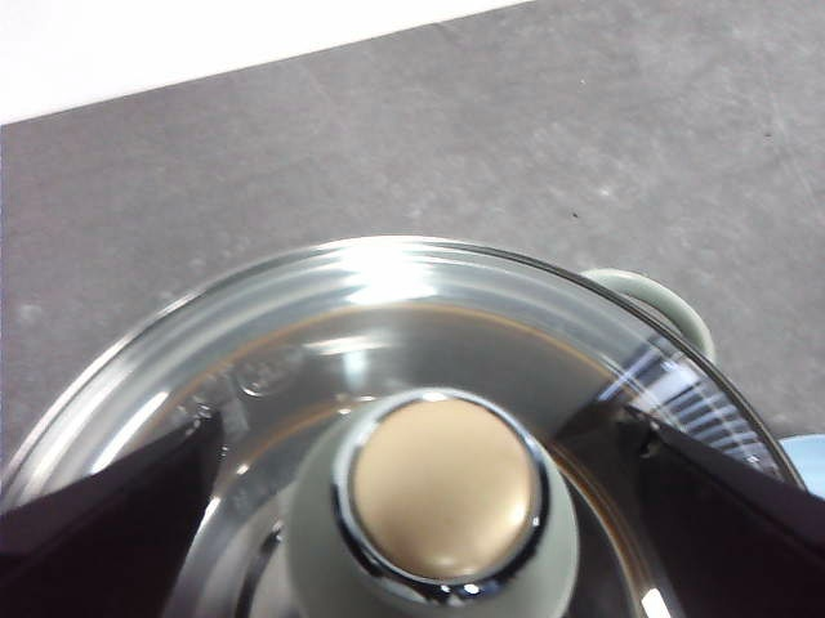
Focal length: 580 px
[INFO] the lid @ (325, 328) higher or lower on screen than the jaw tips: higher
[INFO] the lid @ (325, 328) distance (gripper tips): 106 millimeters
